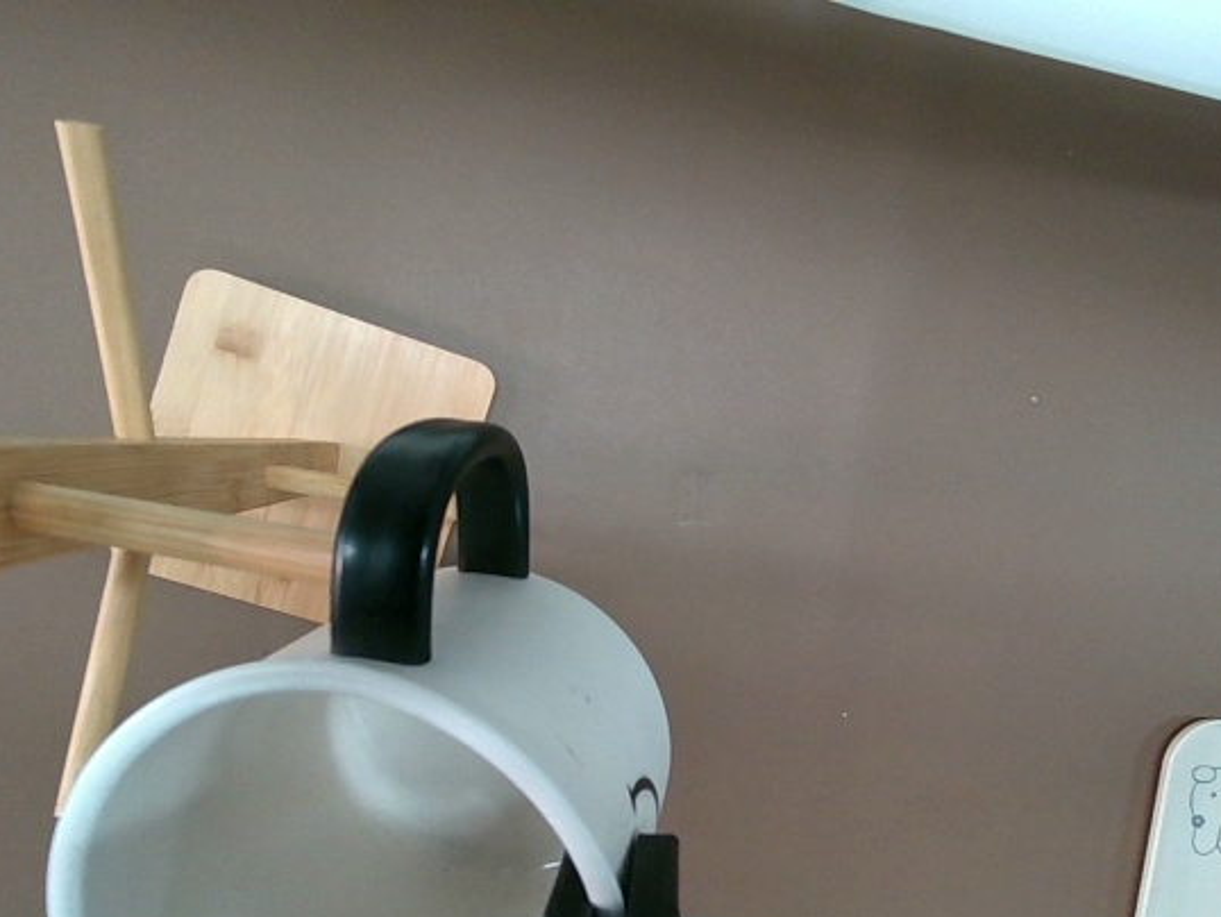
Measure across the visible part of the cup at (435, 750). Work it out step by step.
Physical size ≈ 9.8 cm
Opposite edges: (106, 741), (669, 757)
Apparent size = √((669 − 106)² + (757 − 741)²) = 563 px
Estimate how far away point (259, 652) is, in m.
0.48
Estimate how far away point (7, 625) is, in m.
0.46
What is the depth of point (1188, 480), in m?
0.56
